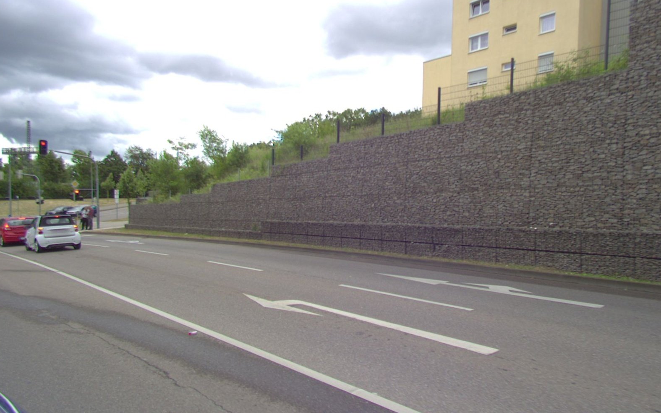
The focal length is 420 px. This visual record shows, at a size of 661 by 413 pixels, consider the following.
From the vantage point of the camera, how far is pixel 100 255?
17.4 m

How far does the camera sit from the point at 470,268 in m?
10.0

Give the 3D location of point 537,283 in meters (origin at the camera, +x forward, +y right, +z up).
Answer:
(8.56, 4.37, -1.56)

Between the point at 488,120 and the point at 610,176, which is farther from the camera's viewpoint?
the point at 488,120

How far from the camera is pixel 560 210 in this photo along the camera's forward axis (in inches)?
369

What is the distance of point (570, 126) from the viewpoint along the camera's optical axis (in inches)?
370

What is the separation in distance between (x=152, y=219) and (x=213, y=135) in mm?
7521

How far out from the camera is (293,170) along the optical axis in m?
17.9

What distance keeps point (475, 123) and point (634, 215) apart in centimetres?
457

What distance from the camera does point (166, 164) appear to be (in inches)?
1296

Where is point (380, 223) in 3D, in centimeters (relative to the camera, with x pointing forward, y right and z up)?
(1376, 167, -55)

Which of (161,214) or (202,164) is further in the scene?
(202,164)

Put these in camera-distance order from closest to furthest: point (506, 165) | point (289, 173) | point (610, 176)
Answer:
point (610, 176) < point (506, 165) < point (289, 173)

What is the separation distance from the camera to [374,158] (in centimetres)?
1431

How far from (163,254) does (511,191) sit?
1295cm

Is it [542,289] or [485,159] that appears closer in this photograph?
[542,289]

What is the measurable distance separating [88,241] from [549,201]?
2527 cm

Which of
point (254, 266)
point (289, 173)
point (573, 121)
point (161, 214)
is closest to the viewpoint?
point (573, 121)

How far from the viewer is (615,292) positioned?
285 inches

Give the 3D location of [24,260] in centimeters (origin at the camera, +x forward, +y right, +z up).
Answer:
(1627, -1141, -197)

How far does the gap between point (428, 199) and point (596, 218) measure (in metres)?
4.57

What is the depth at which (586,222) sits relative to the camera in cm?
897

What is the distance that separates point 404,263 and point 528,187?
3.75 m
